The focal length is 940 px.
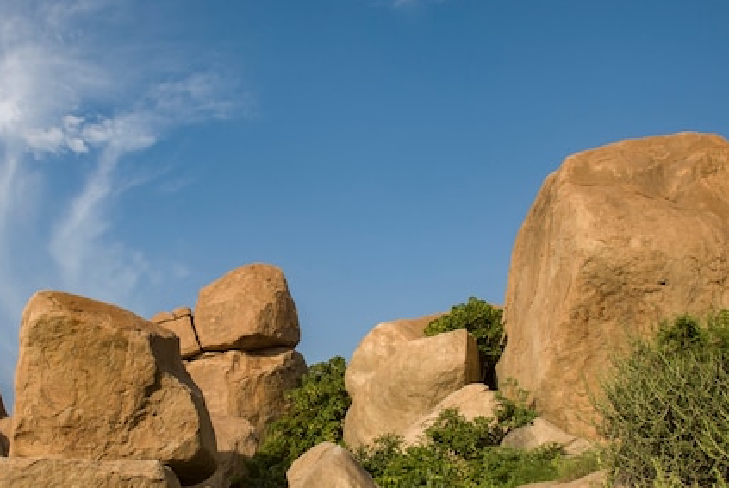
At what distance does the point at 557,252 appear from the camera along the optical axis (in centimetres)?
1467

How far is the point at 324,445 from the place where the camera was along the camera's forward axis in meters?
8.88

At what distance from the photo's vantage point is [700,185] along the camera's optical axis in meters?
15.6

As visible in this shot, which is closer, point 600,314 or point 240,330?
point 600,314

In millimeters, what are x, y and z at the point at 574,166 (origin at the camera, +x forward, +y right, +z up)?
(15780, 3468, 1273)

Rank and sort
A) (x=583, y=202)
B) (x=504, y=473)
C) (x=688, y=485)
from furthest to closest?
1. (x=583, y=202)
2. (x=504, y=473)
3. (x=688, y=485)

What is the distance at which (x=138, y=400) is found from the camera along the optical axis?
422 inches

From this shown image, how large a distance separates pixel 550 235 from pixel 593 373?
254 centimetres

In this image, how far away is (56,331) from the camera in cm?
1053

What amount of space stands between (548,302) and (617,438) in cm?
424

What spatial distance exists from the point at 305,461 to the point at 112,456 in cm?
271

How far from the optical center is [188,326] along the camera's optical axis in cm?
2054

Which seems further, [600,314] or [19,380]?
[600,314]

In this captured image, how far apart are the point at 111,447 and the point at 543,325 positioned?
711 cm

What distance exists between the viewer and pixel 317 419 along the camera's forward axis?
59.9ft

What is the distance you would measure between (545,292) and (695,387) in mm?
4668

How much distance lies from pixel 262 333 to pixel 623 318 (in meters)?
8.34

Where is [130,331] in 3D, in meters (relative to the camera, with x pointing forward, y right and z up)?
(10.78, -2.74, -1.03)

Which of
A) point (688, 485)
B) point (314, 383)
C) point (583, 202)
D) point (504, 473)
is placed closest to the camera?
point (688, 485)

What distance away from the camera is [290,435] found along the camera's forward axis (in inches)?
715

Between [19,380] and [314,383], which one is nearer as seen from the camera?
[19,380]

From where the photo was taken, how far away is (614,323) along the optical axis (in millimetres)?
13907

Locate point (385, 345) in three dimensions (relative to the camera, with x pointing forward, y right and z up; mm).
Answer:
(17915, 394, -1951)
